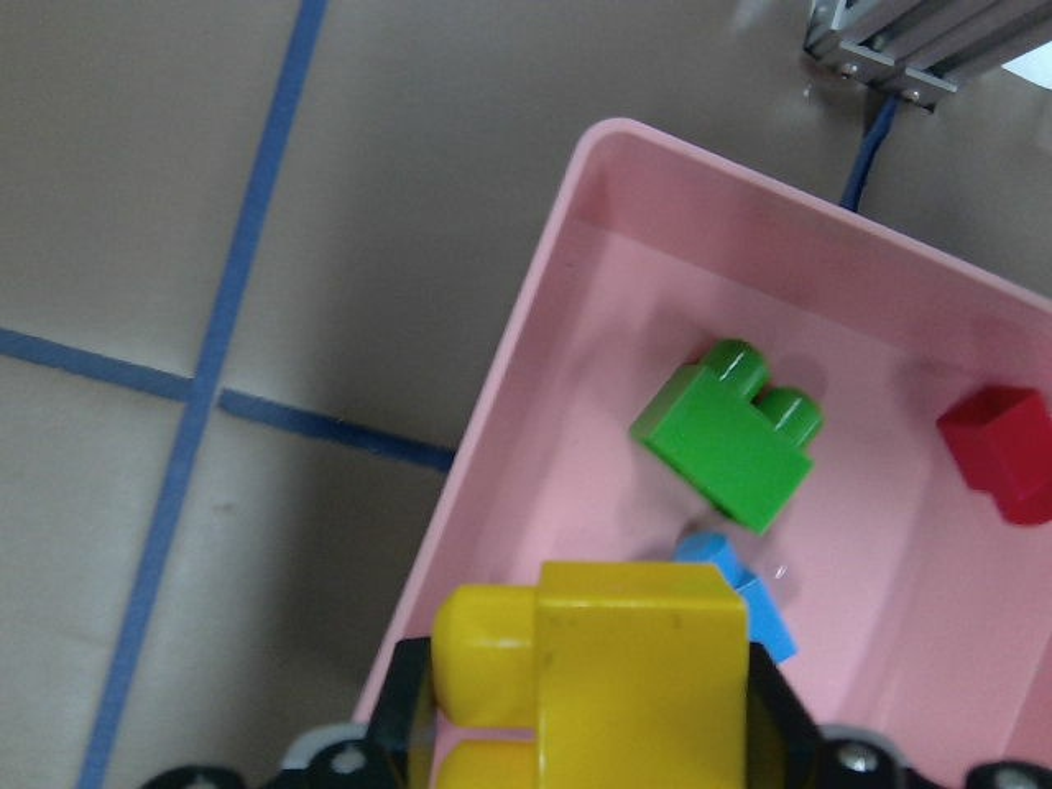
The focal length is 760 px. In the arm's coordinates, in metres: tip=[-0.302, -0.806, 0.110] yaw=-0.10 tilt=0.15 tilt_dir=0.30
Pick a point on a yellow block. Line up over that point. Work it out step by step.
Yellow block: pixel (612, 681)
Going straight down, the gripper lands at: (589, 670)
Gap right in the picture ≈ -0.001 m
Gap up in the picture ≈ 0.007 m
Picture right, in the arm's axes = (cos(yaw), sin(yaw)) = (cos(-0.10), sin(-0.10)) = (0.995, -0.100)
Picture up, in the arm's axes = (-sin(yaw), cos(yaw)) = (0.100, 0.995)
Move = gap right · picture right + gap up · picture up = -0.001 · (0.995, -0.100) + 0.007 · (0.100, 0.995) = (0.000, 0.007) m
New position = tip + move = (-0.302, -0.806) + (0.000, 0.007) = (-0.302, -0.799) m
Distance to move = √(0.000² + 0.007²) = 0.007 m
Lined up already (within 0.02 m)? 0.007 < 0.02, so yes
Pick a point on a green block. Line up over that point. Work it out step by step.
Green block: pixel (732, 441)
Going straight down, the gripper lands at: (589, 670)
Gap right in the picture ≈ 0.077 m
Gap up in the picture ≈ 0.035 m
Picture right, in the arm's axes = (cos(yaw), sin(yaw)) = (cos(-0.10), sin(-0.10)) = (0.995, -0.100)
Picture up, in the arm's axes = (-sin(yaw), cos(yaw)) = (0.100, 0.995)
Move = gap right · picture right + gap up · picture up = 0.077 · (0.995, -0.100) + 0.035 · (0.100, 0.995) = (0.080, 0.027) m
New position = tip + move = (-0.302, -0.806) + (0.080, 0.027) = (-0.222, -0.779) m
Distance to move = √(0.080² + 0.027²) = 0.084 m
Lined up already (within 0.02 m)? 0.084 ≥ 0.02, so no
